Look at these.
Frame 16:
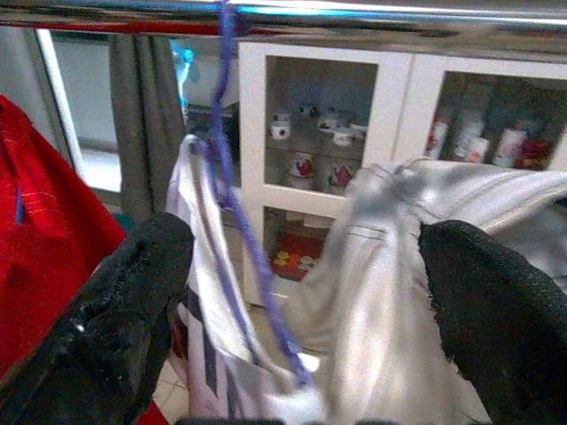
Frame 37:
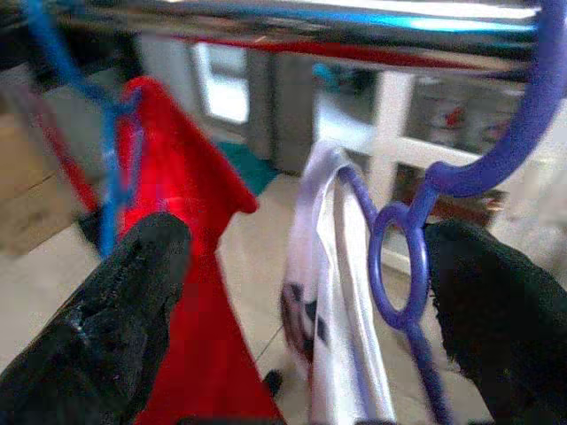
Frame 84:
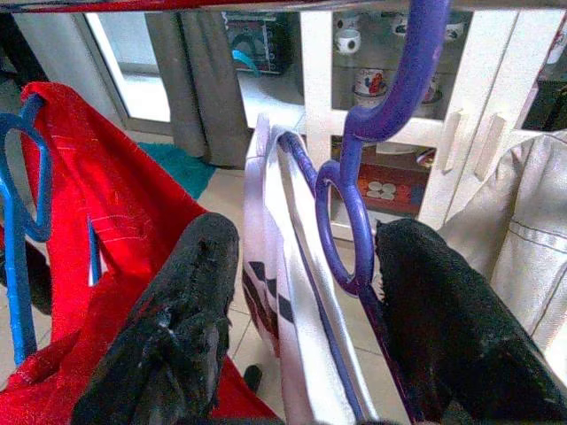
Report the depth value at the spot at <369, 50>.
74.0 cm
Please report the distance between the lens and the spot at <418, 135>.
75.9 cm
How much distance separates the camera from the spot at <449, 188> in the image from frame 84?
83.0 cm
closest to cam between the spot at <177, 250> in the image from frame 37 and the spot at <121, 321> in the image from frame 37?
The spot at <121, 321> in the image from frame 37
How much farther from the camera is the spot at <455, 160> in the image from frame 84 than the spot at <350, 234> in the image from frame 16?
48.6 cm
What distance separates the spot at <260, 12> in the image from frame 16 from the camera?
16.6 cm
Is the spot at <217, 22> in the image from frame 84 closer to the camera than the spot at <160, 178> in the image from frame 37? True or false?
False
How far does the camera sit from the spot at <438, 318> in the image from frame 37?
9.2 cm
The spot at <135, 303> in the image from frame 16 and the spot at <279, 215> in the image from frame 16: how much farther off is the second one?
93.2 cm
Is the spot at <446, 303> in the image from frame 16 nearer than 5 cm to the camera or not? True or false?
False
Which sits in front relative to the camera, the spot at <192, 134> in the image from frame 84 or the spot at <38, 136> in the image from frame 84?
The spot at <38, 136> in the image from frame 84
